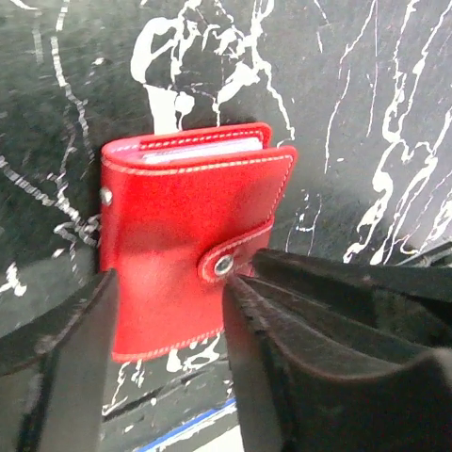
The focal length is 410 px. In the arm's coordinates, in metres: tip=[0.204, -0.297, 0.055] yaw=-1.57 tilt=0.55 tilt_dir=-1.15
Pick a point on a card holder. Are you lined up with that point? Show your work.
Card holder: pixel (193, 188)
Spot straight below the gripper: (150, 256)
Error right in the picture ≈ 0.017 m
Error up in the picture ≈ 0.027 m
Picture right, in the arm's axes = (cos(yaw), sin(yaw)) = (cos(-1.57), sin(-1.57)) = (0.001, -1.000)
Picture up, in the arm's axes = (-sin(yaw), cos(yaw)) = (1.000, 0.001)
Move = error right × picture right + error up × picture up = 0.017 × (0.001, -1.000) + 0.027 × (1.000, 0.001) = (0.027, -0.017) m
Goal = tip + move = (0.204, -0.297) + (0.027, -0.017) = (0.231, -0.314) m
Length of the move = √(0.027² + (-0.017)²) = 0.032 m
Lined up (within 0.02 m)? 0.032 ≥ 0.02, so no
